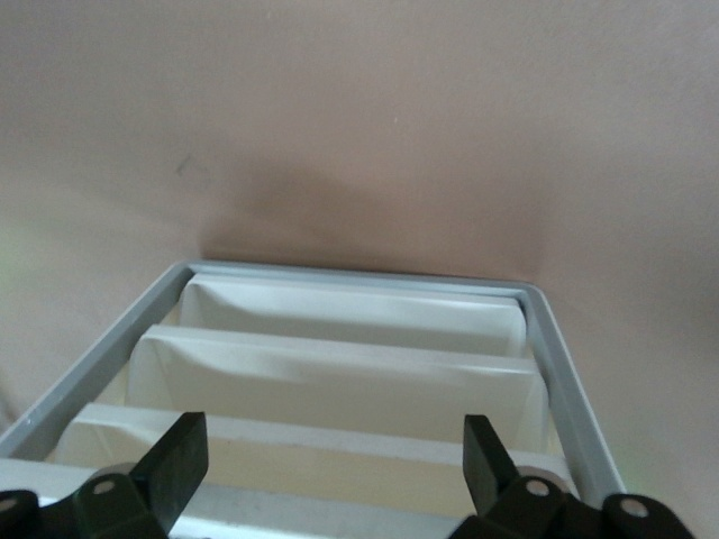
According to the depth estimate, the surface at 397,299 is 32.0 cm from the camera.
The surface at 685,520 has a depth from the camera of 43.3 cm.
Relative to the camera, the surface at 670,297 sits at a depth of 31.1 cm.
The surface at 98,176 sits 33.1 cm from the camera.
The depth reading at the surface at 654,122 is 25.4 cm.
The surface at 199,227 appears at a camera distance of 34.1 cm.
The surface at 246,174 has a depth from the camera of 31.2 cm.
